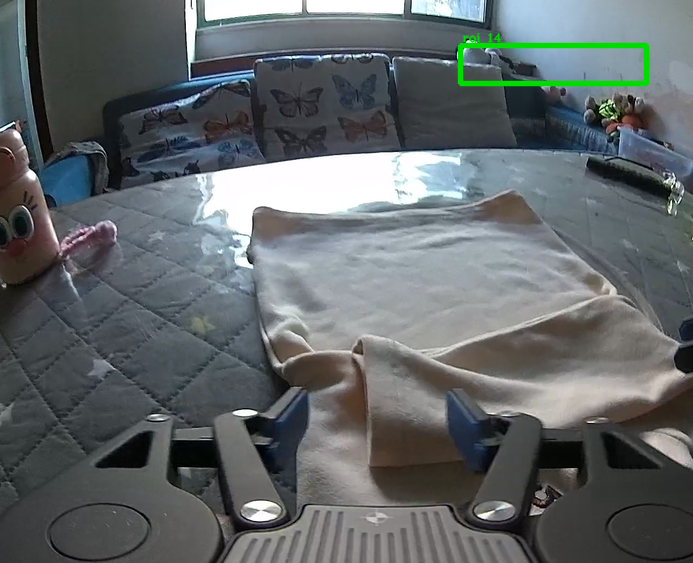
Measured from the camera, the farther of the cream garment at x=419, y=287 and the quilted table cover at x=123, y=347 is the cream garment.
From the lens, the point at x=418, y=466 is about 6.3 inches away.
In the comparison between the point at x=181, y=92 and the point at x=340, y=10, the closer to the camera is the point at x=181, y=92.
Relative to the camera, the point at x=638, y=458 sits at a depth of 2.5 inches.
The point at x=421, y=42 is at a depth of 93.4 inches.
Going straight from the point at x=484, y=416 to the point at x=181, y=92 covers 74.4 inches.
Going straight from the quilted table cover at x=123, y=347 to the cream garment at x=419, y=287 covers 8.7 inches.
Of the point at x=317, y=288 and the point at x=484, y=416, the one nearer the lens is the point at x=484, y=416.
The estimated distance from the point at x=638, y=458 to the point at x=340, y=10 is 113.8 inches.
